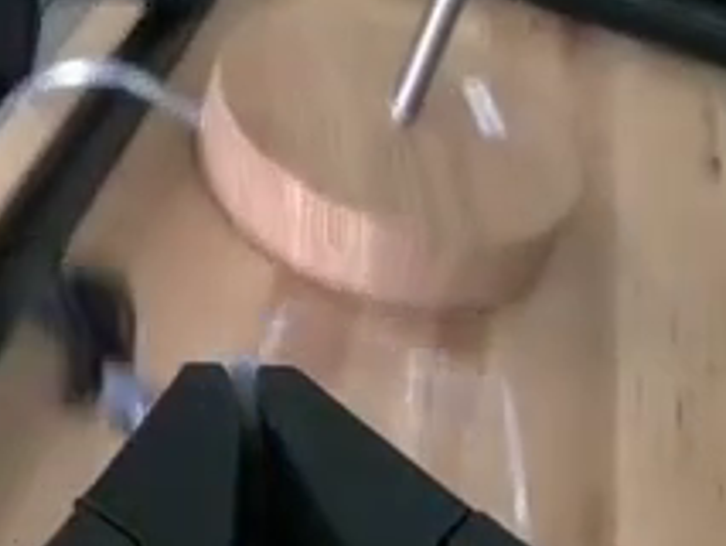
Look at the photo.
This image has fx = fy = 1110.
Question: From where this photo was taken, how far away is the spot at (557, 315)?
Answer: 40.3 cm.

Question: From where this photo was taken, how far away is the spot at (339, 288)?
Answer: 37.4 cm.

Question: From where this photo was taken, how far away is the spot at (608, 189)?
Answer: 47.3 cm.

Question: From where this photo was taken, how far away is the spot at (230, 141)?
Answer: 37.2 cm.

